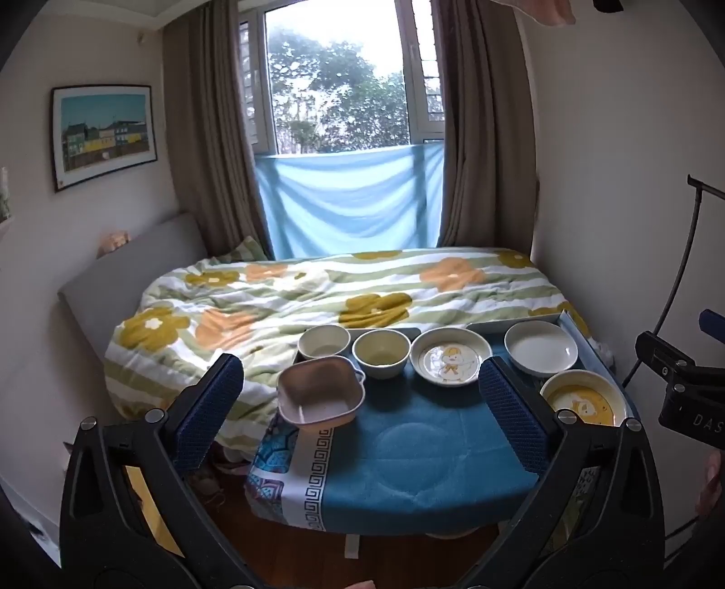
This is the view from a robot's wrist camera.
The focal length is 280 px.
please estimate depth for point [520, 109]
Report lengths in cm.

roughly 115.5 centimeters

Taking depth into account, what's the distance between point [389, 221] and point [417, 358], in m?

roughly 1.288 meters

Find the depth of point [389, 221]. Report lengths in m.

roughly 1.739 meters

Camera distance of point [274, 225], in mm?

roughly 1795 millimeters

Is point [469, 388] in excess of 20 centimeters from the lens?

yep

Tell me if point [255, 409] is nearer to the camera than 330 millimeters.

nope

